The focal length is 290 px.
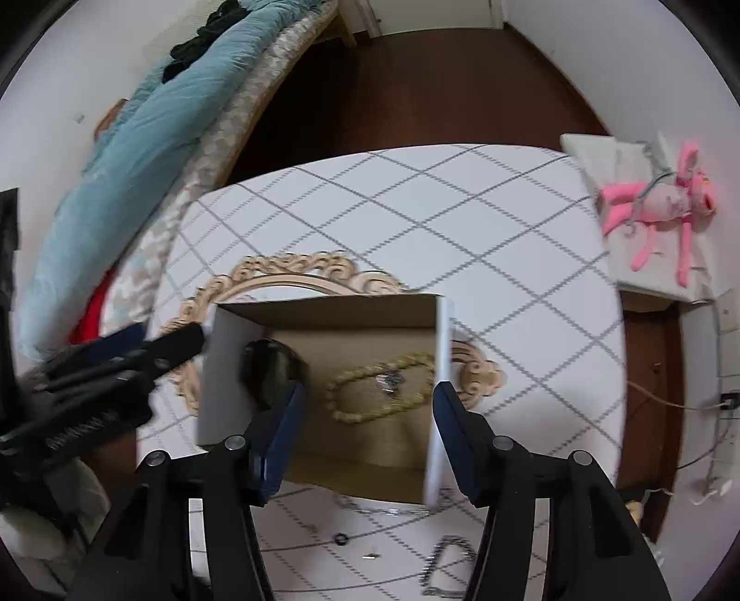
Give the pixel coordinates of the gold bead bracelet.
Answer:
(377, 393)

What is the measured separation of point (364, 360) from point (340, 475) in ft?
0.309

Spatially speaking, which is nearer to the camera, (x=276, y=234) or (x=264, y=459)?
(x=264, y=459)

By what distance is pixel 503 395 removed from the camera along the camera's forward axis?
0.633 feet

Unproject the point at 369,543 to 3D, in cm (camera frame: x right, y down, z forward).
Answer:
(0.1, 19.6, 18.5)

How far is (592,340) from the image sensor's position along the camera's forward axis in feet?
0.588

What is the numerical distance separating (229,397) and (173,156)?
1.523ft

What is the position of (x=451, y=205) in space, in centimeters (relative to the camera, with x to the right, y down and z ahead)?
(7.8, -10.3, 24.9)

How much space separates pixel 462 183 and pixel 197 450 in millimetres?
407

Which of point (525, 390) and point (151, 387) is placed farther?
point (525, 390)

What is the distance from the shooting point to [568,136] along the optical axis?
478mm

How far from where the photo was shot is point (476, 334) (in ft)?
0.695

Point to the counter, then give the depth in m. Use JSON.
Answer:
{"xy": [508, 277], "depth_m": 0.216}

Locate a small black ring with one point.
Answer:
[341,538]

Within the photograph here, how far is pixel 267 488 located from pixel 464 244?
0.231 meters

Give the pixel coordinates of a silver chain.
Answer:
(383, 508)

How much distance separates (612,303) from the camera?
179 mm

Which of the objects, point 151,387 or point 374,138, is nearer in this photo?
point 151,387

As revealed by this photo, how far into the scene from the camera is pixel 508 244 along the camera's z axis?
0.731 feet

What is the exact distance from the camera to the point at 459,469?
80mm

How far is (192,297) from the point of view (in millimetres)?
318
